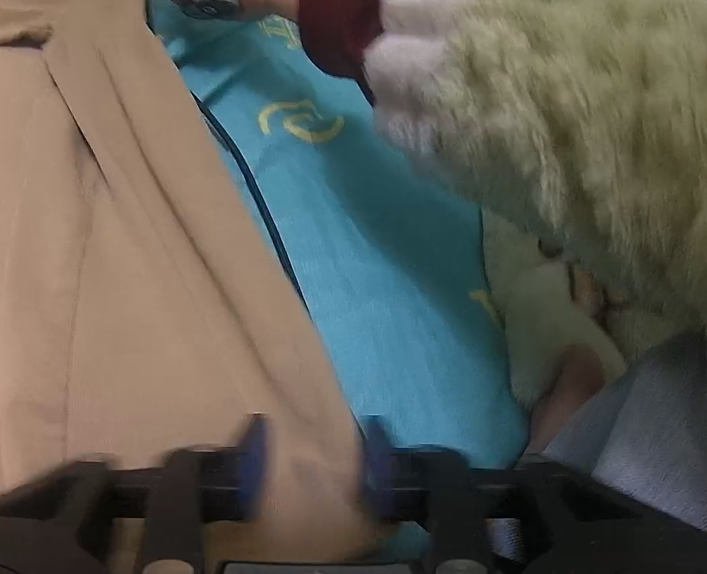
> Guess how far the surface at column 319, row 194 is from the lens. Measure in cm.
29.3 cm
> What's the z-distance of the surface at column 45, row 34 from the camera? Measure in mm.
285 mm
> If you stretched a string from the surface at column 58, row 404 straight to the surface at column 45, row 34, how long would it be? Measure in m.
0.293 m
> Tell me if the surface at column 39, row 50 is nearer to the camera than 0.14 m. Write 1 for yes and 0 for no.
0
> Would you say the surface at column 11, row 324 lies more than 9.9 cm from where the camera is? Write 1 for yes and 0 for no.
1
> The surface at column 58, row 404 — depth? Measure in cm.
15.2 cm
